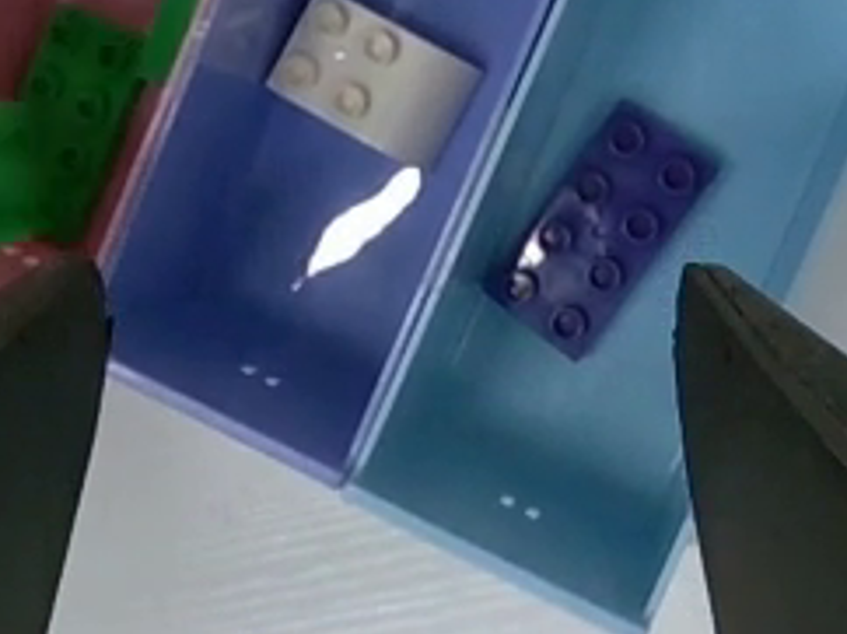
Input: is the dark blue lego near (635, 180) more than 3 inches across
Answer in JSON.
Output: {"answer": false}
Input: If the camera stays put, does the dark blue lego near (635, 180) need to go right or left to end up horizontally centred? Answer in JSON.
Output: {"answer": "left"}
